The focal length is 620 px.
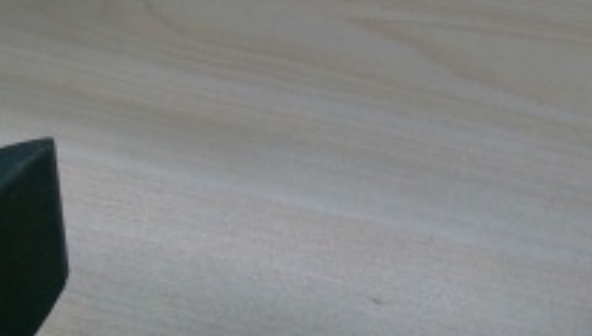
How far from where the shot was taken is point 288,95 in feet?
0.518

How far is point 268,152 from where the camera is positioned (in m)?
0.146

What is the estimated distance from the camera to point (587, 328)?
0.118 metres

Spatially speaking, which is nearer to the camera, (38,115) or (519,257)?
(519,257)

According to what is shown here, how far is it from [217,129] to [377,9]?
2.53 inches

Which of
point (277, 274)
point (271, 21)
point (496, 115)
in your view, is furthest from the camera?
point (271, 21)

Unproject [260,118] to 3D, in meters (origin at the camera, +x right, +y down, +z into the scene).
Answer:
(-0.009, -0.013, 0.153)

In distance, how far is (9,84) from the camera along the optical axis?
6.37 inches

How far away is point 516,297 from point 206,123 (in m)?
0.080

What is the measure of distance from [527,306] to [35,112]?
0.401 ft

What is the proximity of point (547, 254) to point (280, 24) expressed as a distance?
0.311 ft

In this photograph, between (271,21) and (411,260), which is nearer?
(411,260)

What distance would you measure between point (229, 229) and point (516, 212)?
0.062m

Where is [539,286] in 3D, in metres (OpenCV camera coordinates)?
(0.048, 0.023, 0.124)

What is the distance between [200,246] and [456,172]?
2.35 inches

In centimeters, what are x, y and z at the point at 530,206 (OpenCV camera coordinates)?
(5.1, 0.8, 13.6)

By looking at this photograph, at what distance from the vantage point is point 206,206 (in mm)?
137

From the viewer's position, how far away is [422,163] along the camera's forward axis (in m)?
0.144

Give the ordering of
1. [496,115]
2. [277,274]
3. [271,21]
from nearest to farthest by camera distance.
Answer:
[277,274] < [496,115] < [271,21]

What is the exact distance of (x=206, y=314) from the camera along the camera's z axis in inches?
4.76

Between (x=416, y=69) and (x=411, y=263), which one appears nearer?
(x=411, y=263)

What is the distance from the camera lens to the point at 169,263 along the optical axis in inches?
5.04

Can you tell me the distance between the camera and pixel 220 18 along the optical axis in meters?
0.178
